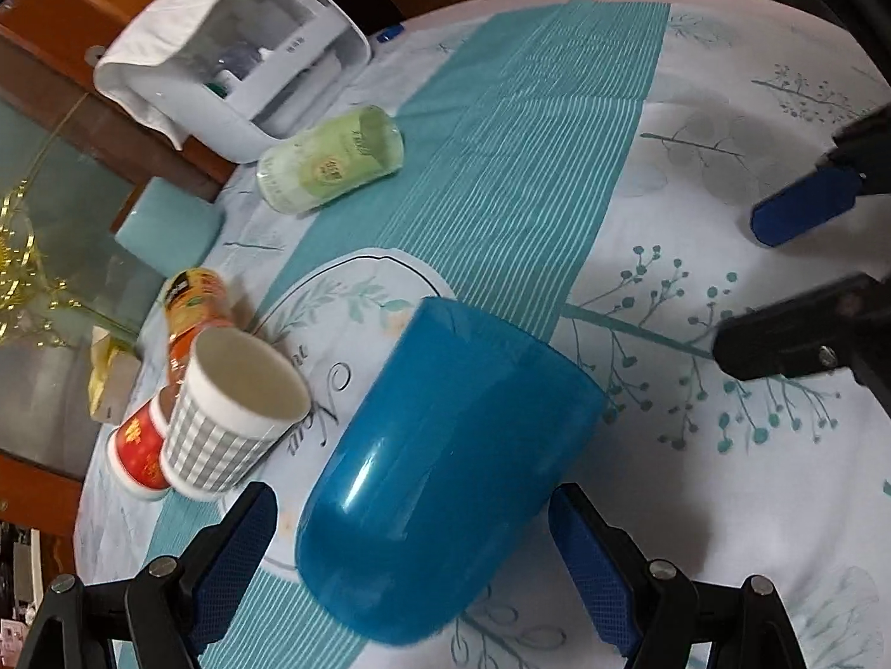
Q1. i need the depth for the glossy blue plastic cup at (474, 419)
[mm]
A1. approximately 97 millimeters

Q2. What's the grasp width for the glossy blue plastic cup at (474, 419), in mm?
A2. approximately 60 millimeters

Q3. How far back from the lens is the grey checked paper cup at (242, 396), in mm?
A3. approximately 174 millimeters

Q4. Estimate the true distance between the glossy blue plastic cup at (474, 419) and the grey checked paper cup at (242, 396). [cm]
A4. approximately 12.2 centimeters

